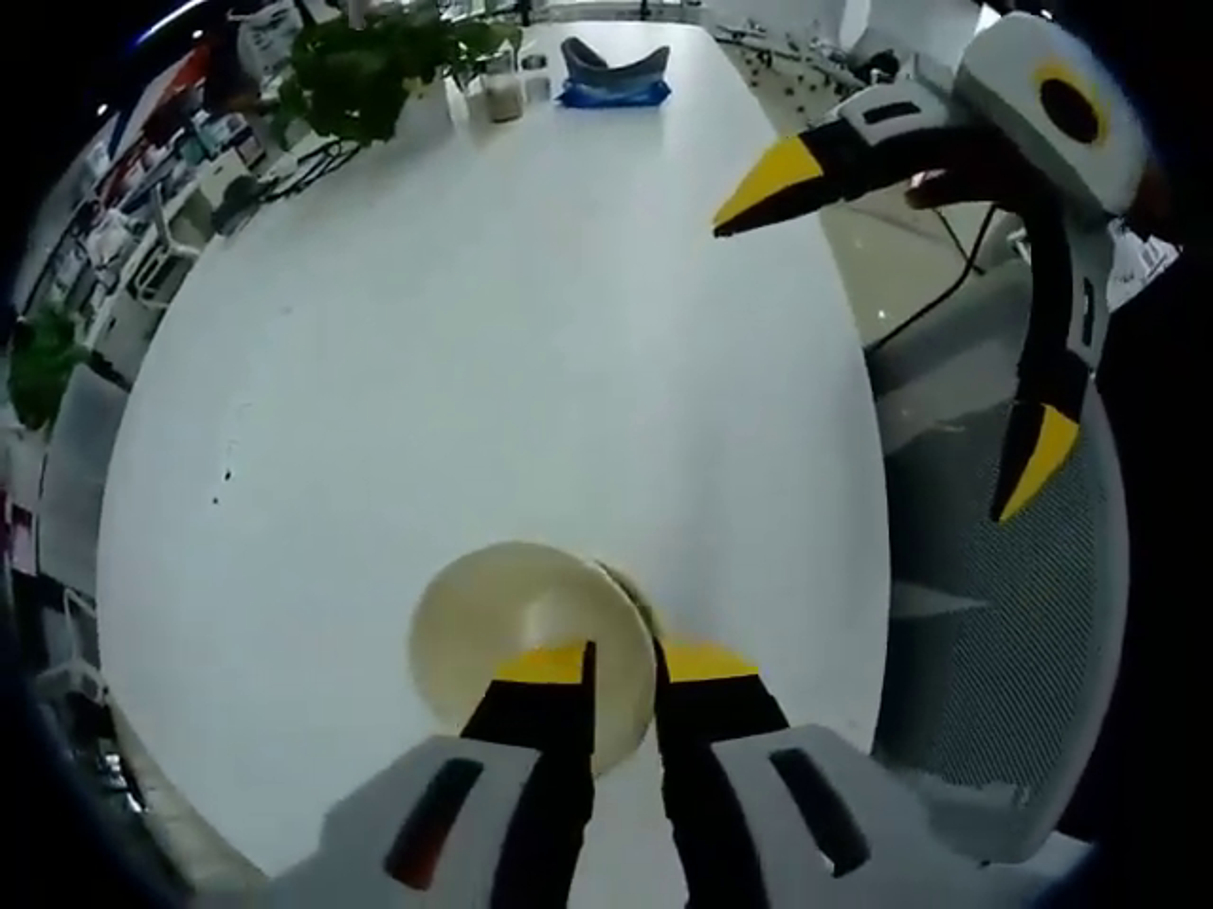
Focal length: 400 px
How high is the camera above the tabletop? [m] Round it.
0.25 m
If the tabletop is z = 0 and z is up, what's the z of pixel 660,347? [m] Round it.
0.00 m
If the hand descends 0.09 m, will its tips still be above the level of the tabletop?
yes
